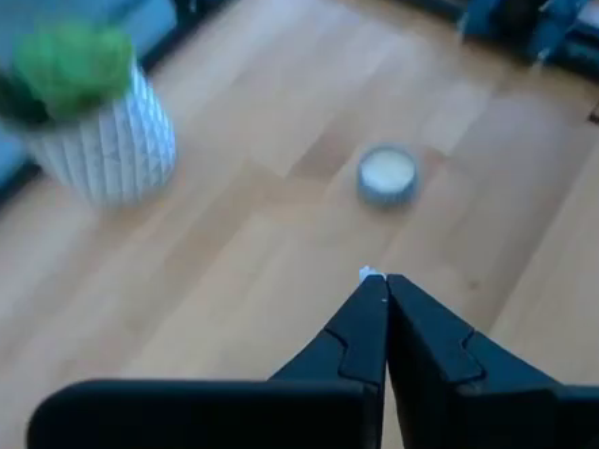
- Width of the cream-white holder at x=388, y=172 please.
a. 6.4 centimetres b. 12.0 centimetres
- a
